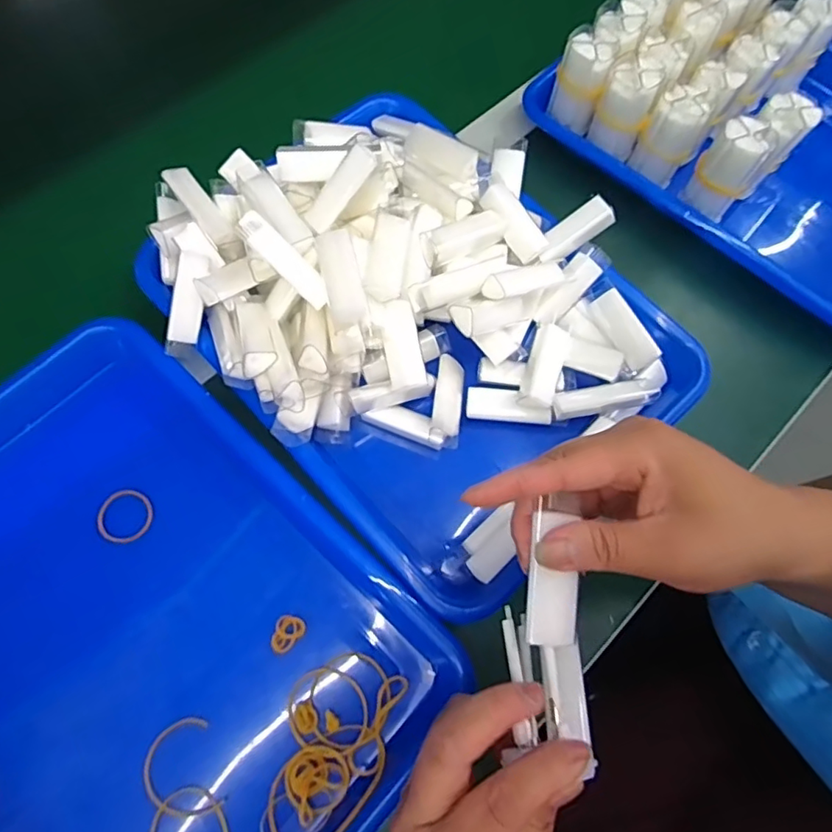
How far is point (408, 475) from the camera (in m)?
0.318
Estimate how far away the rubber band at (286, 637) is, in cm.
32.2
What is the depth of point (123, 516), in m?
0.343
